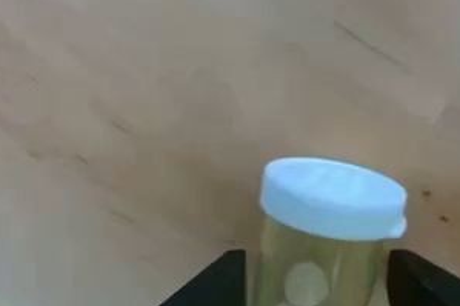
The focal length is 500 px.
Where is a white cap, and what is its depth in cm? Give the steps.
Pixel: (326, 197)
Edge pixels: (261, 187), (404, 211)
Size in the image = sqrt((404 - 261)^2 + (211 - 187)^2) = 145 px
Actual size ≈ 2.9 cm
Distance from the camera = focal length * actual size / size in the image = 500 * 2.9 / 145 = 10.0 cm
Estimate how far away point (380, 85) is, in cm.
9.9
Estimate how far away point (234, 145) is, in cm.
10.5
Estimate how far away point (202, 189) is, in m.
0.108
